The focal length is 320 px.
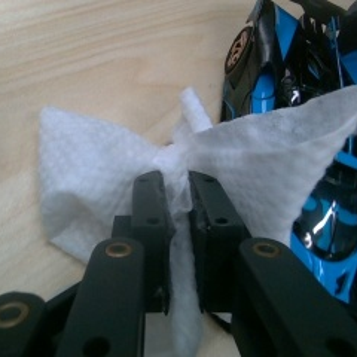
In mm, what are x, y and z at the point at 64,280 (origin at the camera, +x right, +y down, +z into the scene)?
(-35, 31, 96)

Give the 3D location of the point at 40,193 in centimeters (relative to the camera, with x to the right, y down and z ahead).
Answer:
(-4.1, 0.5, 9.2)

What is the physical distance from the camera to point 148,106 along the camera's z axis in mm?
133

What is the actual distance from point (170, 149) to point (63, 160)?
34mm

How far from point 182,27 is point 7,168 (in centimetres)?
10.9

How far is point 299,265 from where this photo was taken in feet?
0.207

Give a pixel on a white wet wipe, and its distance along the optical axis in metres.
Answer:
[125, 170], 0.096 metres

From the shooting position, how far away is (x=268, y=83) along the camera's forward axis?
12.7 centimetres

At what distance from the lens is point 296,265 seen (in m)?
0.063

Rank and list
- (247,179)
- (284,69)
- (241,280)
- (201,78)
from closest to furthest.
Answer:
(241,280), (247,179), (284,69), (201,78)

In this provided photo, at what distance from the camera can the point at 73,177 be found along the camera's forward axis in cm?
8.9

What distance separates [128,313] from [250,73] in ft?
0.357

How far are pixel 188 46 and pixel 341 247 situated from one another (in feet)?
0.356

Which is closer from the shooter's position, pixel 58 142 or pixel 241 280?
pixel 241 280

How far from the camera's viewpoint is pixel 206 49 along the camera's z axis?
160 millimetres

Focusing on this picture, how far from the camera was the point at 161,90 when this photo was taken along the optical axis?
139mm

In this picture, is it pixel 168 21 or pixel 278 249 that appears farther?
pixel 168 21

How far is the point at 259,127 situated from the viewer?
0.090 metres
